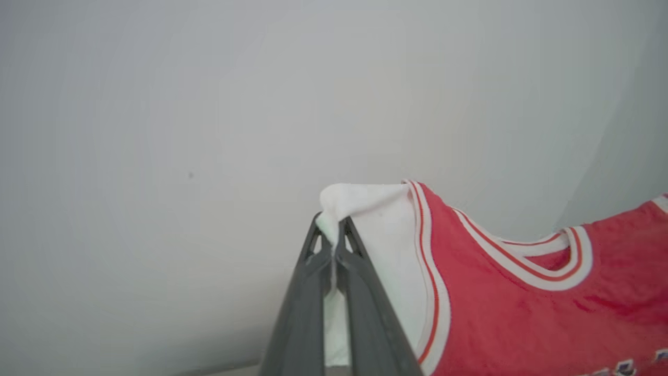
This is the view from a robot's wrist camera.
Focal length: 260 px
Of the two, the spot at (352, 72) and the spot at (288, 183), the one nearest the camera is the spot at (352, 72).
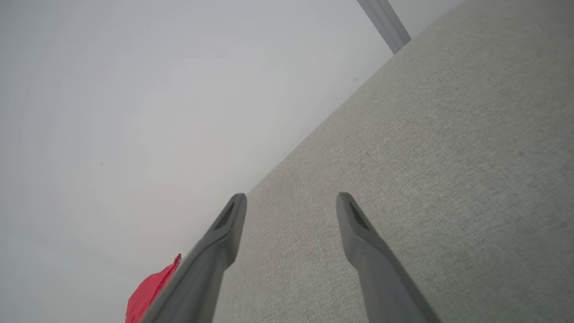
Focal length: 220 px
Of the two, the spot at (106, 188) and the spot at (307, 293), the one nearest the camera is the spot at (307, 293).
